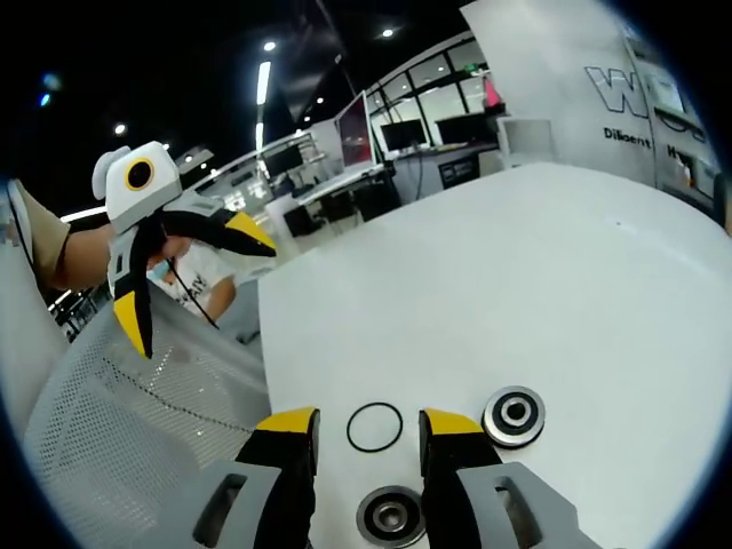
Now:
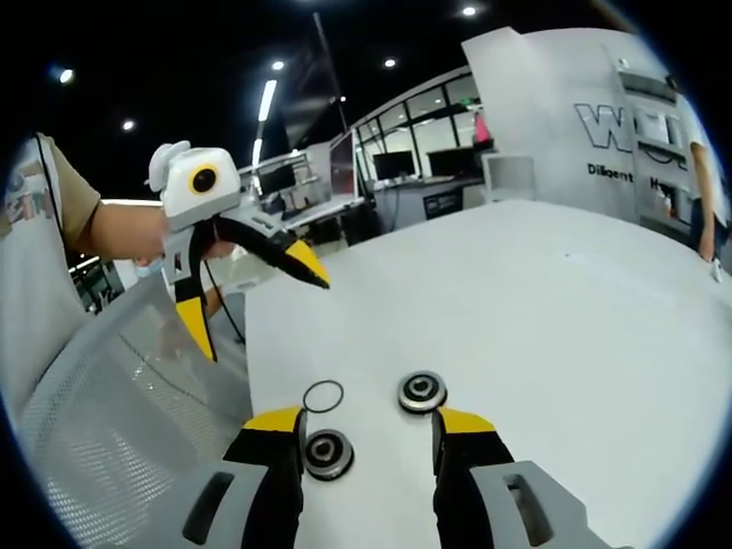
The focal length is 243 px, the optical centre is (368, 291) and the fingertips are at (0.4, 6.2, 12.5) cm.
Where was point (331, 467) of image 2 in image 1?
[401, 540]
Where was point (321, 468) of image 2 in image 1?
[388, 541]
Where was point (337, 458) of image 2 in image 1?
[411, 529]
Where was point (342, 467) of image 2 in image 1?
[417, 537]
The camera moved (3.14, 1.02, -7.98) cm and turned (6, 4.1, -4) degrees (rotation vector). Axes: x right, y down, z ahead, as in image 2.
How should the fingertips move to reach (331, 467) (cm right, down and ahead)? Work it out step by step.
Same point in image 1: (401, 540)
Lens distortion: too large to triangulate
Depth ≈ 14.2 cm
Right of the camera ≈ -2.7 cm
Down from the camera ≈ 12.9 cm
From the fingertips = (right, down, depth) − fingertips = (-2.7, 12.9, 14.2) − (0.4, 6.2, 12.5) = (-3.1, 6.7, 1.7) cm
Is that point where the fingertips would close? no
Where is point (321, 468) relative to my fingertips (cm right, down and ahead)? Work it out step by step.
Same point in image 1: (388, 541)
Lens distortion: too large to triangulate
Depth ≈ 14.1 cm
Right of the camera ≈ -3.4 cm
Down from the camera ≈ 13.0 cm
From the fingertips = (right, down, depth) − fingertips = (-3.4, 13.0, 14.1) − (0.4, 6.2, 12.5) = (-3.8, 6.8, 1.6) cm
Is that point where the fingertips would close? no
